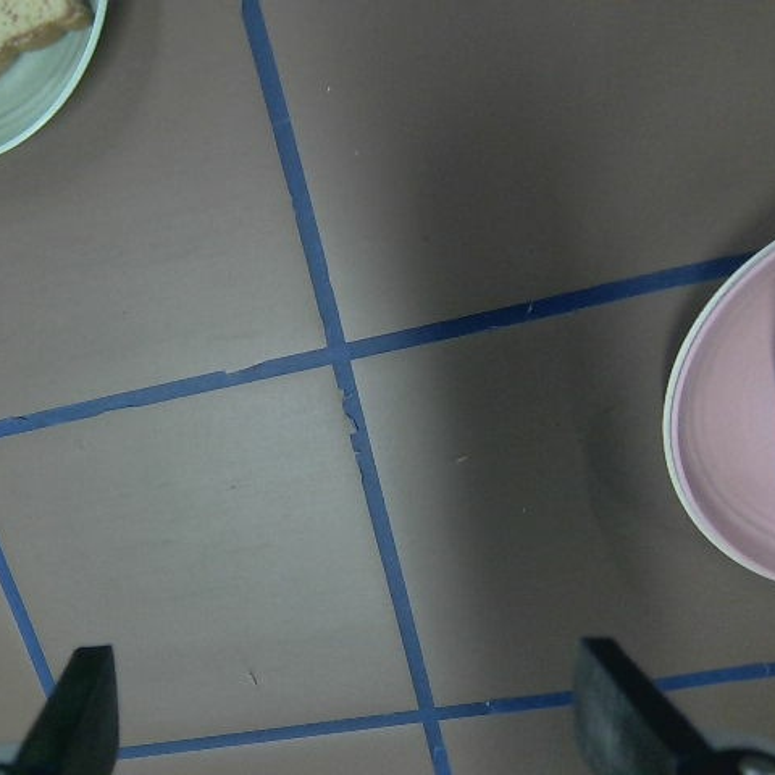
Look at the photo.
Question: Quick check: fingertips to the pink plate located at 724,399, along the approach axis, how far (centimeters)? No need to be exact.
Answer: 22

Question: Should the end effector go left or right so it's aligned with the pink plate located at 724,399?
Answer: right

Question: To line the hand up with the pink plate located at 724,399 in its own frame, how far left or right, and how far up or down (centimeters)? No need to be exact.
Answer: 21 right; 3 up

